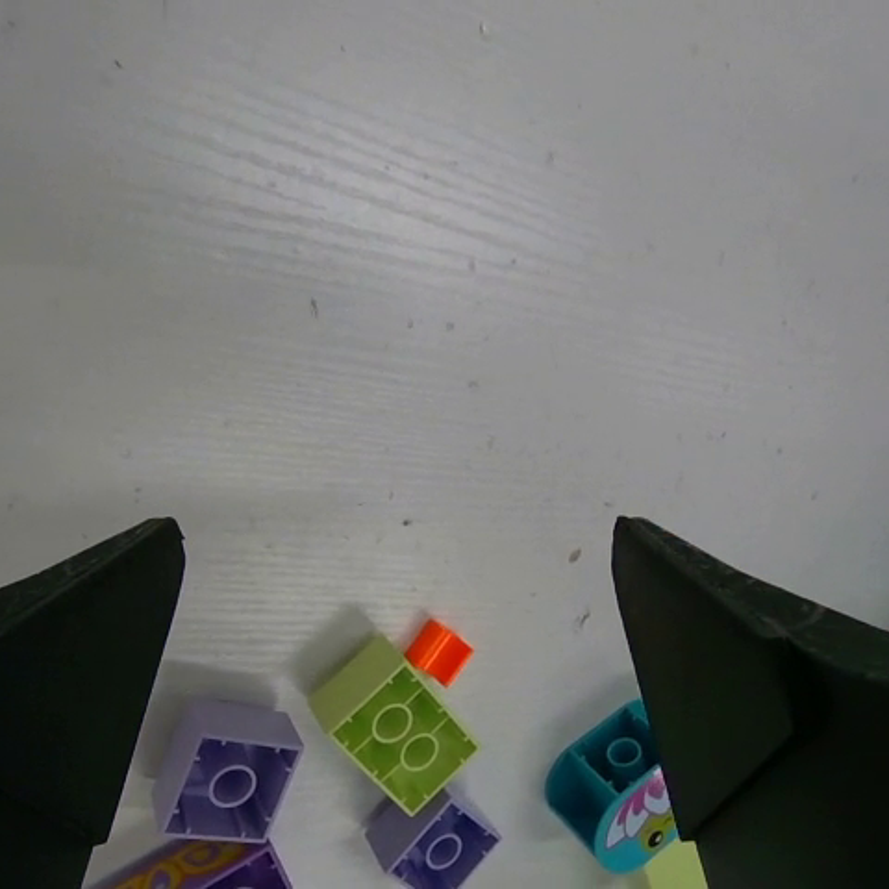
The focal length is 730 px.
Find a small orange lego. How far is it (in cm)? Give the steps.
Location: (438, 652)
Opposite edges: (417, 638), (462, 668)
Size in pixels = sqrt((462 - 417)^2 + (668 - 638)^2) = 54 px
Actual size ≈ 1.8 cm
Depth = focal length * actual size / size in pixels = 730 * 1.8 / 54 = 24.3 cm
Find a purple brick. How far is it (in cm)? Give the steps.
Location: (226, 769)
Opposite edges: (168, 753), (282, 794)
Size in pixels = sqrt((282 - 168)^2 + (794 - 753)^2) = 121 px
Actual size ≈ 3.4 cm
Depth = focal length * actual size / size in pixels = 730 * 3.4 / 121 = 20.5 cm
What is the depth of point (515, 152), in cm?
21.9
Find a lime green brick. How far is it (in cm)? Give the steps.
Location: (375, 708)
Opposite edges: (356, 762), (428, 690)
Size in pixels = sqrt((428 - 356)^2 + (762 - 690)^2) = 102 px
Actual size ≈ 3.0 cm
Depth = focal length * actual size / size in pixels = 730 * 3.0 / 102 = 21.5 cm
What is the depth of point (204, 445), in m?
0.198
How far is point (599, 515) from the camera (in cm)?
26.4
